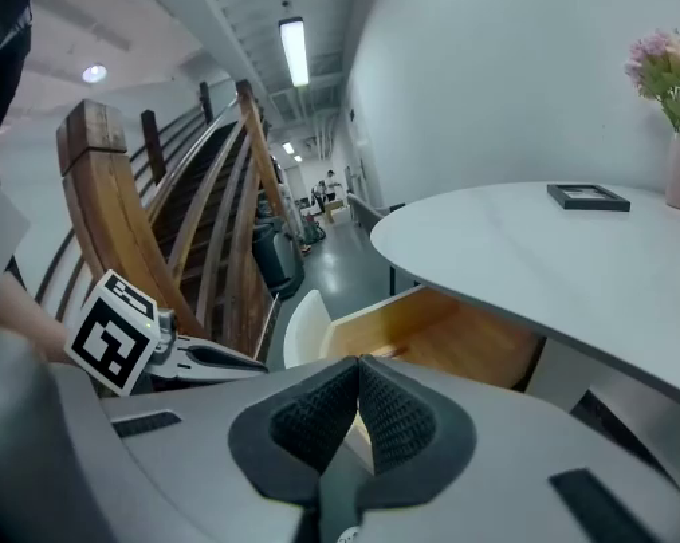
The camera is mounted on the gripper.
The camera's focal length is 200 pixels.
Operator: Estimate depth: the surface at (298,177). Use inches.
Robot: 154.7 inches
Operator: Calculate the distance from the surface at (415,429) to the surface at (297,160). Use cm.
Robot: 452.6 centimeters
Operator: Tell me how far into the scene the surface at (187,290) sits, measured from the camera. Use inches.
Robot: 51.9 inches
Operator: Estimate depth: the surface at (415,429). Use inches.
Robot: 2.4 inches
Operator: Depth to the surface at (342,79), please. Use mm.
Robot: 2245 millimeters
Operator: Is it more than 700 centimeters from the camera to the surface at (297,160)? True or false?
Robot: false
